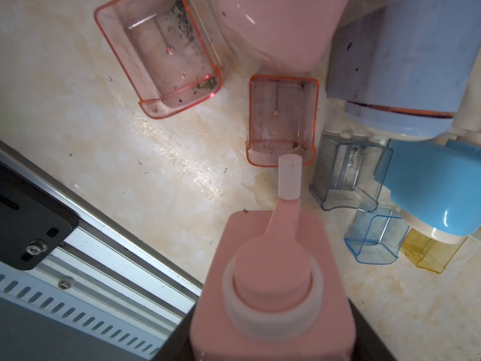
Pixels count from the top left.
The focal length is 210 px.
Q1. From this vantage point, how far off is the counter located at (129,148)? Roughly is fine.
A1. 7 in.

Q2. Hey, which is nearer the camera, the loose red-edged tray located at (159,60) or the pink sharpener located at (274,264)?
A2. The pink sharpener.

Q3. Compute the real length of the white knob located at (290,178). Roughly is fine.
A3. 1 in.

